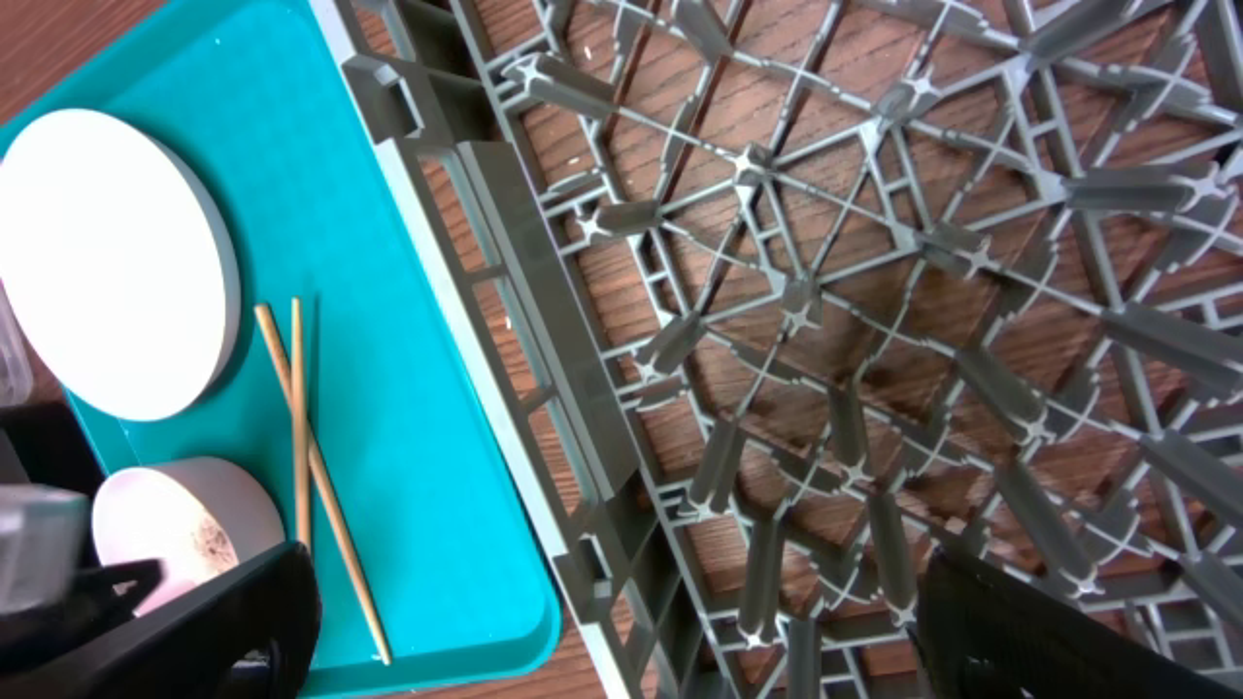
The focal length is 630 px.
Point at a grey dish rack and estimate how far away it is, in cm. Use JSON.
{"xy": [836, 350], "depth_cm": 27.8}
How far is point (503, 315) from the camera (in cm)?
32.4
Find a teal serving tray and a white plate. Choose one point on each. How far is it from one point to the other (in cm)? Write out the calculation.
Teal serving tray: pixel (418, 447), depth ≈ 36.2 cm
White plate: pixel (107, 263), depth ≈ 39.6 cm
Difference in the image plane ≈ 23.7 cm
Depth difference = 39.6 − 36.2 = 3.4 cm
Straight-line distance = √(difference in the image plane² + depth difference²) = √(23.7² + 3.4²) = 23.9 cm
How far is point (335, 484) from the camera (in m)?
0.386
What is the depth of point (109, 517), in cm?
39.0
